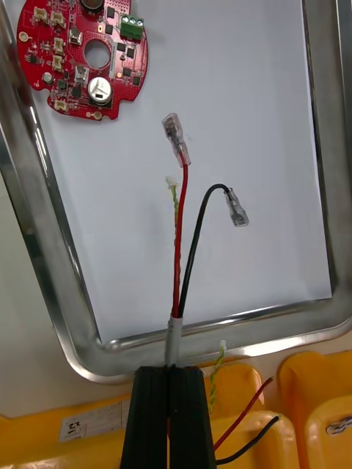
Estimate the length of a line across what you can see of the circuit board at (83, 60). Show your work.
Actual span ≈ 9.0 cm
Opposite edges: (20, 60), (147, 60)
Apparent span = 147 − 20 = 127 px
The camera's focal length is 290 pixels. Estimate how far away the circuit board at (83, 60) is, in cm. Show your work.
Depth = focal length × actual span / apparent span = 290 × 9.0 / 127 = 20.6 cm
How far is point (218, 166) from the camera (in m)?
0.233
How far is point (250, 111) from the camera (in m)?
0.224
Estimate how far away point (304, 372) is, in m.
0.258
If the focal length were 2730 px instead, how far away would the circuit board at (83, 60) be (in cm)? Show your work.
Depth = focal length × actual span / apparent span = 2730 × 9.0 / 127 = 193.5 cm
